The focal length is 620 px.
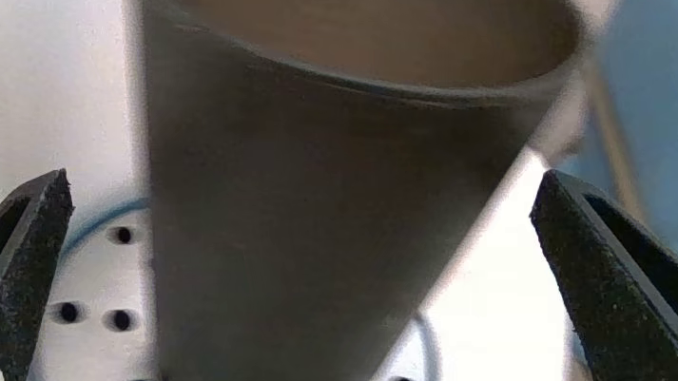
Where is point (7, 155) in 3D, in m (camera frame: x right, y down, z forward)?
(-0.078, -0.009, 0.137)

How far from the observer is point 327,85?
76 millimetres

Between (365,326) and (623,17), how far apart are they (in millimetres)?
860

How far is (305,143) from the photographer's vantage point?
8.3 centimetres

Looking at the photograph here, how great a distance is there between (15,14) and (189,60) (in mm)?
65

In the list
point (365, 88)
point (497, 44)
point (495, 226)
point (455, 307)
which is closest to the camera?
point (365, 88)

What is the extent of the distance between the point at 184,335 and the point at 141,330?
0.169 ft

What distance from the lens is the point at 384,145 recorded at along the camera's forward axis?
0.083 metres

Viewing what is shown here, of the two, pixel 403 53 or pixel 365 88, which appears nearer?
pixel 365 88

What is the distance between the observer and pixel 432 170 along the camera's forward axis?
89 mm

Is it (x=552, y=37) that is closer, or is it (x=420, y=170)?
(x=420, y=170)

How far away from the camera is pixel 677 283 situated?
0.099 meters

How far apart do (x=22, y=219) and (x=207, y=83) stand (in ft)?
0.141

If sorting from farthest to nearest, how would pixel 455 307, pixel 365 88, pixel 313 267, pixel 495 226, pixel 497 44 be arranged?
pixel 495 226 > pixel 455 307 > pixel 497 44 > pixel 313 267 > pixel 365 88

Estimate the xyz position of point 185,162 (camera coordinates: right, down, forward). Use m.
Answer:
(-0.024, -0.004, 0.094)

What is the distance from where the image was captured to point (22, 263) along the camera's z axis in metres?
0.091

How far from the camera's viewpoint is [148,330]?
0.171 metres

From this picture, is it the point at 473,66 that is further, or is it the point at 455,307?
the point at 455,307

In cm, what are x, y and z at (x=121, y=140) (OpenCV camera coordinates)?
(-7.0, -1.6, 19.1)

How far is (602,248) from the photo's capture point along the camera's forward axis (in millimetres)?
104

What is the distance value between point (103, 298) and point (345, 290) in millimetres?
99

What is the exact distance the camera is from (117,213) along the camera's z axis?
19.8 cm
